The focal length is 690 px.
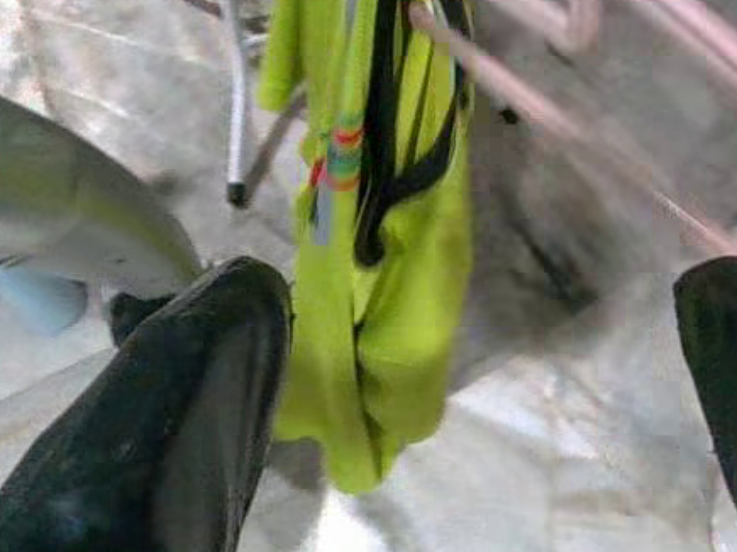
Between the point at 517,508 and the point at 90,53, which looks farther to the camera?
the point at 90,53

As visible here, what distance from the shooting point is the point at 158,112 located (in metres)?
1.169

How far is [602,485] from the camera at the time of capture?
0.888 metres

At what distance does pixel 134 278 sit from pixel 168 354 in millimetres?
515

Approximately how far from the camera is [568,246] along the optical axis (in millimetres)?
1050

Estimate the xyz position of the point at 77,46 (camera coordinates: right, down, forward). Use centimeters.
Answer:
(-50.4, -40.0, 122.2)

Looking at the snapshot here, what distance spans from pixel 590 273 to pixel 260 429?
100.0cm

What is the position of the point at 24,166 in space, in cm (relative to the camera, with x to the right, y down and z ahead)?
(-20.7, -6.7, 43.4)

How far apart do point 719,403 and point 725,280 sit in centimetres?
1.6

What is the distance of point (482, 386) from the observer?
0.960 m

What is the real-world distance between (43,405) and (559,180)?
83.1 cm

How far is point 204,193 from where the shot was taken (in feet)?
3.609

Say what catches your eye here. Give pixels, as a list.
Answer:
- pink hanger [705,34]
- green garment [376,180]

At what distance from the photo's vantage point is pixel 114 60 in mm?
1213

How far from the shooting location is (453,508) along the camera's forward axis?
89.4cm

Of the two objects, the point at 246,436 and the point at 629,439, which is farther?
the point at 629,439

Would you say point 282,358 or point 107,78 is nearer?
point 282,358

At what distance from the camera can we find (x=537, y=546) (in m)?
0.872
